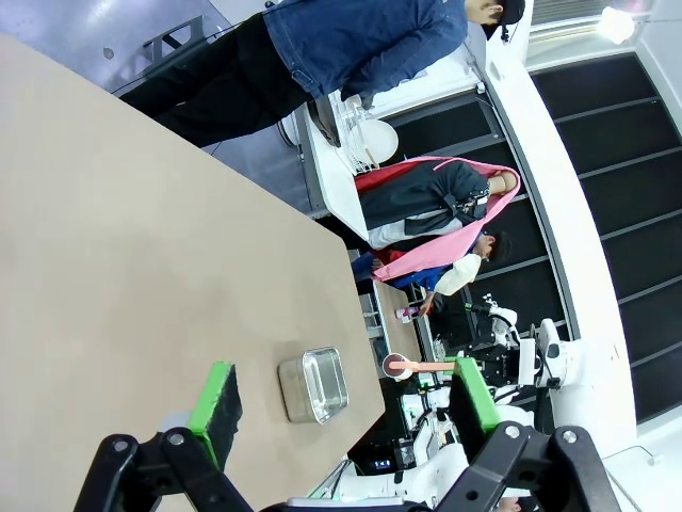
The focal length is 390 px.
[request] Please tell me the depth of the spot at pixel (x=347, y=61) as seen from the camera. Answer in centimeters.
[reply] 99.9 cm, roughly.
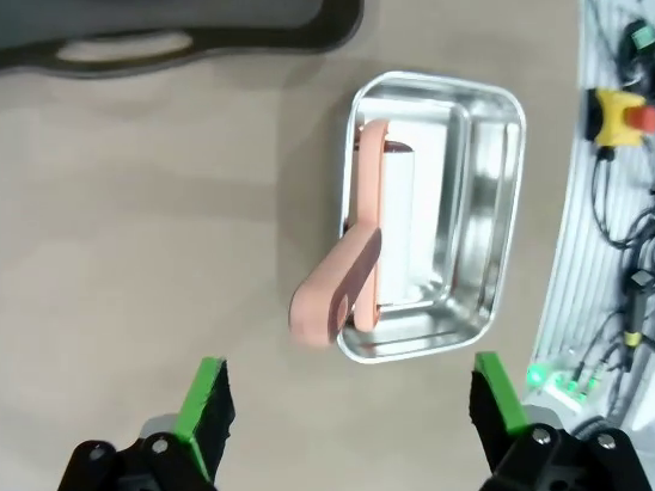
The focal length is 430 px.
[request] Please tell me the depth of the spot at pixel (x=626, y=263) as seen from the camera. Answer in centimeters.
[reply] 65.0 cm, roughly.
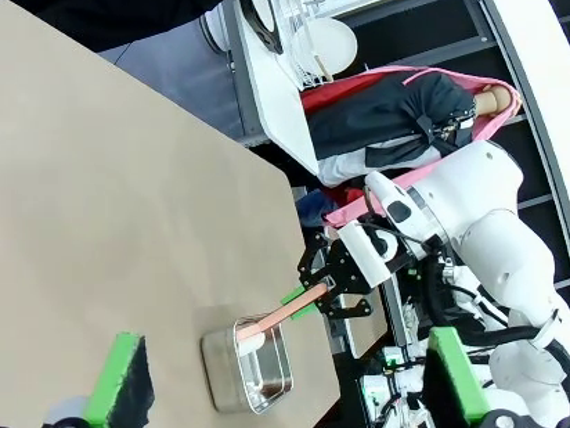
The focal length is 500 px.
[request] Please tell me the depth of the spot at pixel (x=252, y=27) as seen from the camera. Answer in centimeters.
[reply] 142.2 cm, roughly.
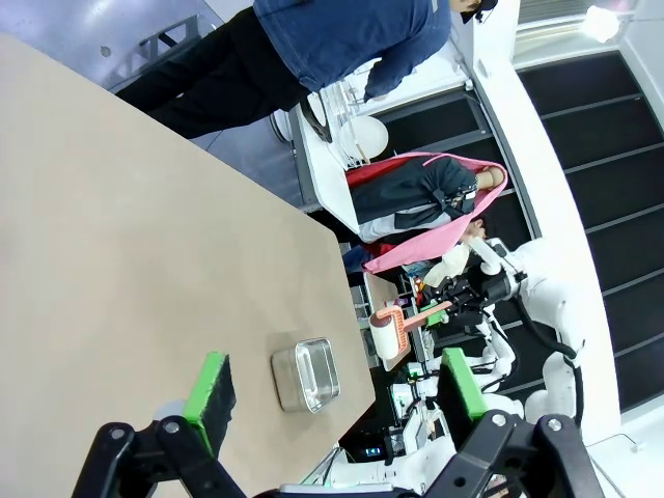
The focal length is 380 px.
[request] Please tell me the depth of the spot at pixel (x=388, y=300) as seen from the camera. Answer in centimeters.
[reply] 261.9 cm, roughly.
